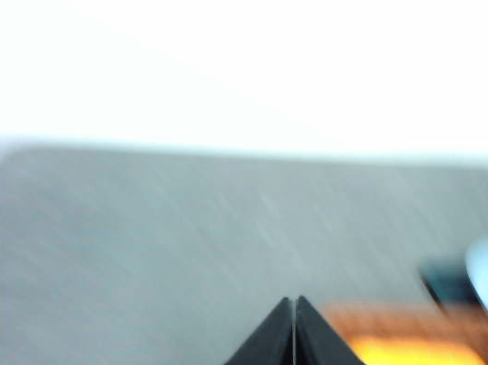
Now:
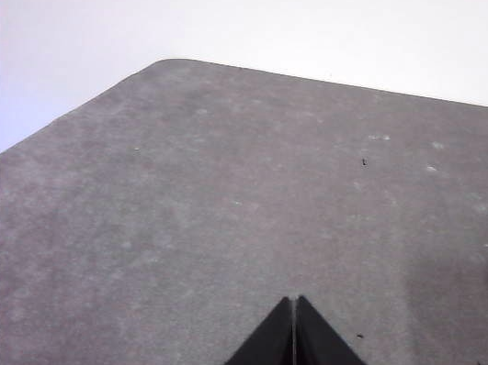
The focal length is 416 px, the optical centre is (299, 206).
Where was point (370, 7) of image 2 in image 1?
[201, 85]
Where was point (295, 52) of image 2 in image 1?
[139, 126]
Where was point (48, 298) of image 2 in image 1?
out of view
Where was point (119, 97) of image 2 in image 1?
out of view
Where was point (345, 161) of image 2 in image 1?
[190, 243]
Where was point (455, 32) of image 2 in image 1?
[278, 100]
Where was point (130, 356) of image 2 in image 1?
out of view
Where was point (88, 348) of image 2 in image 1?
out of view
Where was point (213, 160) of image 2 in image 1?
[64, 269]
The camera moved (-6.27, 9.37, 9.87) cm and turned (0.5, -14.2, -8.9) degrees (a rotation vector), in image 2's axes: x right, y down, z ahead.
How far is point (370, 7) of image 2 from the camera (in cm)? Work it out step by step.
Same point in image 1: (201, 85)
Lens distortion: small
With the camera's turn undone = (201, 85) rotated by (-0.5, 14.2, 8.9) degrees = (325, 86)
Parallax in y = 86 - 7 = 79 px
Pixels from centre = 86 - 206 = -120 px
Depth = (focal length * move down - pixels from centre * move ahead) / parallax = (416 * 9.37 - (-120) * 9.87) / 79 = (3897.92 - (-1184.4)) / 79 = 5082.32 / 79 = 64.3 cm
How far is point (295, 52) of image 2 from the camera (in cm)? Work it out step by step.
Same point in image 1: (139, 126)
Lens distortion: small
With the camera's turn undone = (139, 126) rotated by (-0.5, 14.2, 8.9) degrees = (262, 119)
Parallax in y = 119 - 52 = 67 px
Pixels from centre = 119 - 206 = -87 px
Depth = (focal length * move down - pixels from centre * move ahead) / parallax = (416 * 9.37 - (-87) * 9.87) / 67 = (3897.92 - (-858.69)) / 67 = 4756.61 / 67 = 71.0 cm
